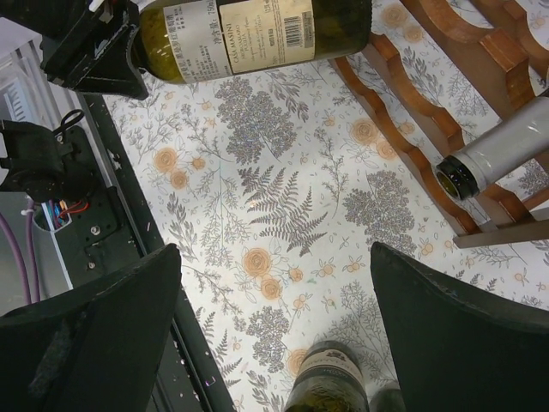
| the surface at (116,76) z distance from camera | 30 cm |
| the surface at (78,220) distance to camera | 52 cm |
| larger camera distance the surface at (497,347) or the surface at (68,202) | The surface at (68,202) |
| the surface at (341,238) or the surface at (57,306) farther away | The surface at (341,238) |
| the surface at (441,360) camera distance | 9 cm |
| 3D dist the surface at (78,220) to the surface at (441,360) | 57 cm |
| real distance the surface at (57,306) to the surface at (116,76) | 28 cm |
